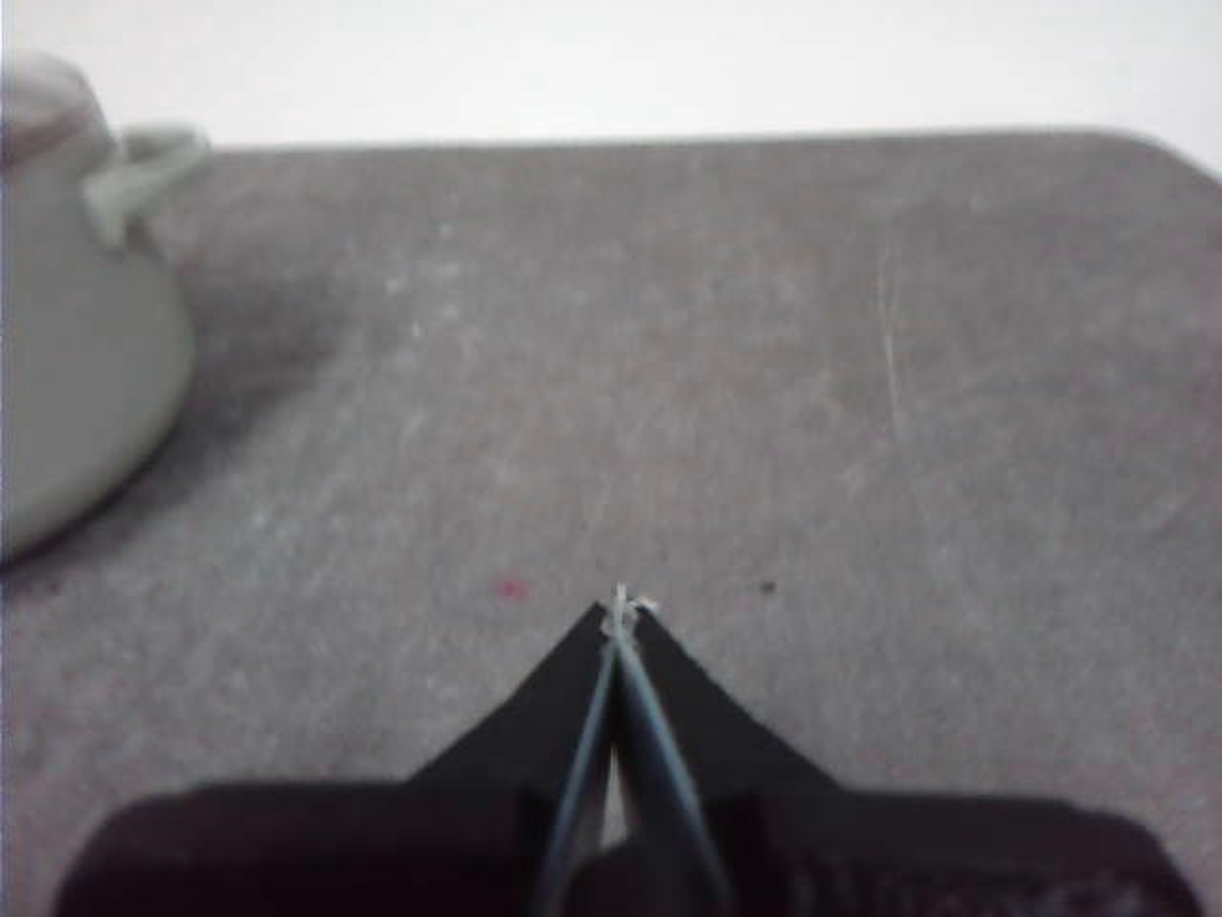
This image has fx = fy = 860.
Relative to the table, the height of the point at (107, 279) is 9 cm.
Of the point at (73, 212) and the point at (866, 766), the point at (73, 212) is higher.
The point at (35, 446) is 5 cm above the table.
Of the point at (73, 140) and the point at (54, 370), the point at (54, 370) is lower.
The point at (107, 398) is 5 cm above the table.
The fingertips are 11 cm off the table.
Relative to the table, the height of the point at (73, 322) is 8 cm.
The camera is 21 cm above the table.
